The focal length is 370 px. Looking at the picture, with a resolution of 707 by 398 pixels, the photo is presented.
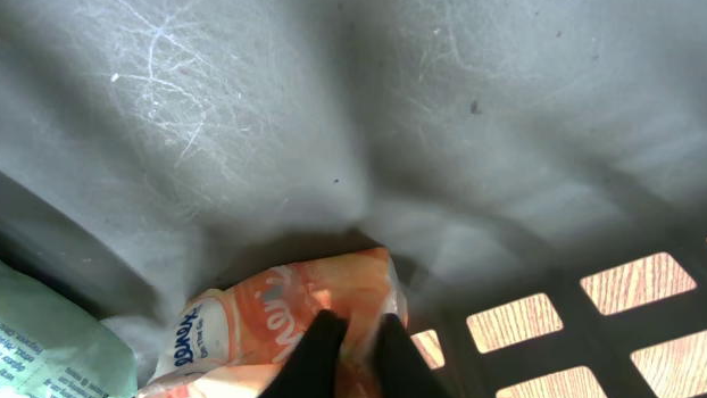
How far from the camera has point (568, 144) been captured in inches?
3.89

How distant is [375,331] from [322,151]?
46 millimetres

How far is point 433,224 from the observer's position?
11.2 centimetres

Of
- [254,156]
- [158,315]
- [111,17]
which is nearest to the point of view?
[111,17]

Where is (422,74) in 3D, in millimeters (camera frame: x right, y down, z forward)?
(16, -29, 85)

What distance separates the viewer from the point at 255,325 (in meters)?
0.103

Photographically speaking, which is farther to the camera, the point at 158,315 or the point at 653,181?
the point at 158,315

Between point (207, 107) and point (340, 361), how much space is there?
0.065 metres

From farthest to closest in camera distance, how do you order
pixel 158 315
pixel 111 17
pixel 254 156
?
pixel 158 315, pixel 254 156, pixel 111 17

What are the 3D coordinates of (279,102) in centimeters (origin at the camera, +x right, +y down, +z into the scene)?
(-1.7, -2.3, 8.7)

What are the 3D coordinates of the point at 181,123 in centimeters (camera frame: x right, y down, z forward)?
(-4.1, -1.8, 8.8)

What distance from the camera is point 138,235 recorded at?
0.108 m

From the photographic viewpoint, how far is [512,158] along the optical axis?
0.100m

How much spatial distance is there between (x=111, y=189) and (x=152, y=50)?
0.041m

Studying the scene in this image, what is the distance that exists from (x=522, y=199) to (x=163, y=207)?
103mm

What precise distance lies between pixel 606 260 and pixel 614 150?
0.045m

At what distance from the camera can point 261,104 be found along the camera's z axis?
0.285 feet

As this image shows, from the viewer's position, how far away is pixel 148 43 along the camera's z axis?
0.254 ft

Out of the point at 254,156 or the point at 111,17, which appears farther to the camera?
the point at 254,156

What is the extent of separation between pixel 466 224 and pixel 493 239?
0.012 m

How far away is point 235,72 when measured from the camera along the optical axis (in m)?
0.082

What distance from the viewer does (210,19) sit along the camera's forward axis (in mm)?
76

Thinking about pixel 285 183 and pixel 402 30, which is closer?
pixel 402 30
